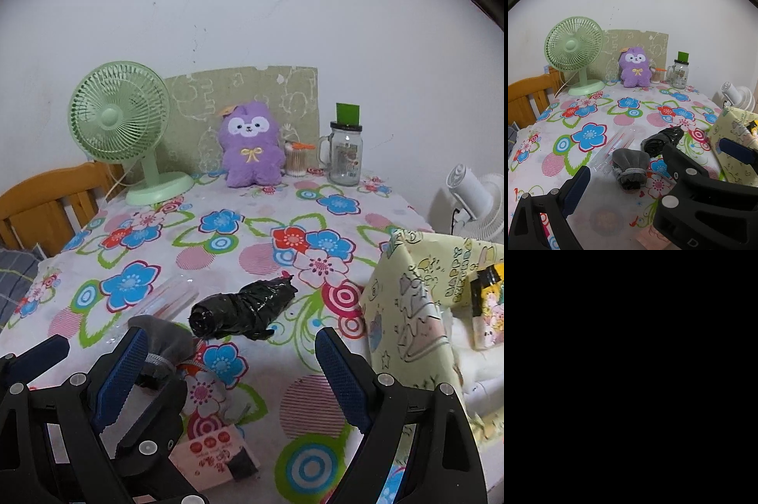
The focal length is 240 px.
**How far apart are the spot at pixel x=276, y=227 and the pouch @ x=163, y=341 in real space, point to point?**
24.6 centimetres

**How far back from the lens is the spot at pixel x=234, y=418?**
14.8 centimetres

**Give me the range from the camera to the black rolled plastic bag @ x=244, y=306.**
19.6 centimetres

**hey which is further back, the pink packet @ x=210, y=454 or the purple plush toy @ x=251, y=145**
The purple plush toy

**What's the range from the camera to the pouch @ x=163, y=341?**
16.9 centimetres

